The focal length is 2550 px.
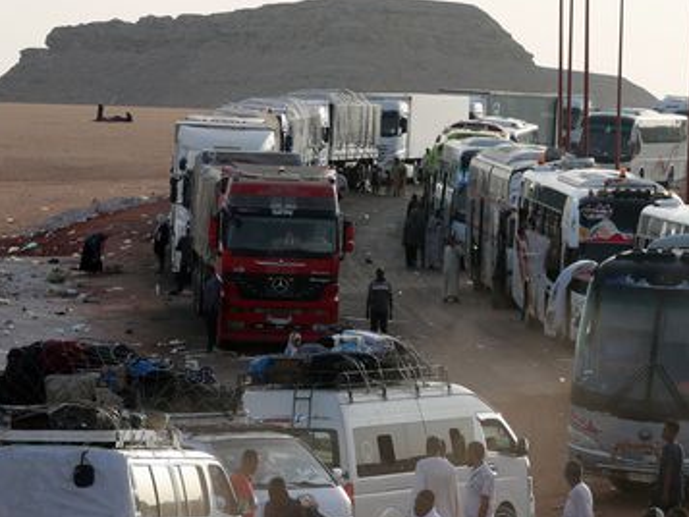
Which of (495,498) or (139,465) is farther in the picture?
(495,498)

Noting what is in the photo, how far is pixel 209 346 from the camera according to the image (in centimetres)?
4648

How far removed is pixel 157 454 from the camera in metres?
20.7

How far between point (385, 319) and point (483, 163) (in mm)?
12701

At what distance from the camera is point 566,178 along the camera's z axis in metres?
50.4

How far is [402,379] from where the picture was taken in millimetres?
27450

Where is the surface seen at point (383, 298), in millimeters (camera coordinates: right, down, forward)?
(722, 740, 47753)

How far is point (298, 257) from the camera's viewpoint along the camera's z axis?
4649 cm

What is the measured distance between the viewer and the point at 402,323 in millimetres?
51773

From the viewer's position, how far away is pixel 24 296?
5324 centimetres

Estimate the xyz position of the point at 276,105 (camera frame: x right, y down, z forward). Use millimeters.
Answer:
(-2035, -4627, 77032)

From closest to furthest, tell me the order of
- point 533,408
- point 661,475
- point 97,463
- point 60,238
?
point 97,463, point 661,475, point 533,408, point 60,238

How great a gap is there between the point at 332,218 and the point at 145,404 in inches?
827

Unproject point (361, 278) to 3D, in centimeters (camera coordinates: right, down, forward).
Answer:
(41, 48, 6027)

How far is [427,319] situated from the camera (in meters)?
52.7

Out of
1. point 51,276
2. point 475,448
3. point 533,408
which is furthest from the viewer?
point 51,276

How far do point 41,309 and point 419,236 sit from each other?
13.7 metres

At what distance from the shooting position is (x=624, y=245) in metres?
46.5

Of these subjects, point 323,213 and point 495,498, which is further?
point 323,213

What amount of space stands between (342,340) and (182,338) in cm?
1535

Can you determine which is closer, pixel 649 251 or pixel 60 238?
pixel 649 251

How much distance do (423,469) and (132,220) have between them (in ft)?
168

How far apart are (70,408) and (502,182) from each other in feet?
117
